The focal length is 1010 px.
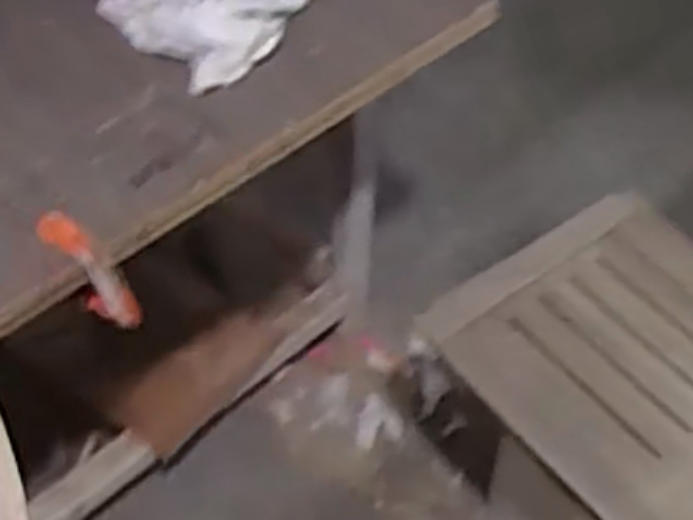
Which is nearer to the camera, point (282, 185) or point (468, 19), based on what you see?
point (468, 19)

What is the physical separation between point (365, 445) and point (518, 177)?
2.455 feet

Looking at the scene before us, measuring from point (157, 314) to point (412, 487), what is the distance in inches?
19.77

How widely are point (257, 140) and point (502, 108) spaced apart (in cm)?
121.8

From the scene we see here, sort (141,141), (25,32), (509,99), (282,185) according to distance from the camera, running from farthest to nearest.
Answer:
(509,99), (282,185), (25,32), (141,141)

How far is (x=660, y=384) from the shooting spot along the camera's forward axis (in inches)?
49.58

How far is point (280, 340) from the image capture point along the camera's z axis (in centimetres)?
159.3

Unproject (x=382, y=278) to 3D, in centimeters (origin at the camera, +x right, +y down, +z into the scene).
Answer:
(6.3, 3.2, 177.2)

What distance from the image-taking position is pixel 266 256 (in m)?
1.627

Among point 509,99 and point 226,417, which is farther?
point 509,99

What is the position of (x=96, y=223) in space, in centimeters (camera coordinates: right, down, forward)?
(-22.4, -3.3, 91.4)

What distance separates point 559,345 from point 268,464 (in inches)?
23.67

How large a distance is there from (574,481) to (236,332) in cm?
64.4

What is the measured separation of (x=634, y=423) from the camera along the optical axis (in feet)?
3.938

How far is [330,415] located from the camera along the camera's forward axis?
1.693 m

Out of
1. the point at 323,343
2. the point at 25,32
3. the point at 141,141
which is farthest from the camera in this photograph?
the point at 323,343

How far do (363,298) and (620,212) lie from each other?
475mm

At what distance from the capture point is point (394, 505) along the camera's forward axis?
1.621m

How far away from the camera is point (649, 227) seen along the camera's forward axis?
1.400 meters

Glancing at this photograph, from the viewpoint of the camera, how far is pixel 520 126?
211.4cm

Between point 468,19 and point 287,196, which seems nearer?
point 468,19

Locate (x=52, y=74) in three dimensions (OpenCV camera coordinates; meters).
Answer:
(-0.322, -0.204, 1.116)

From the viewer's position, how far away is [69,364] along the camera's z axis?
160.0 cm
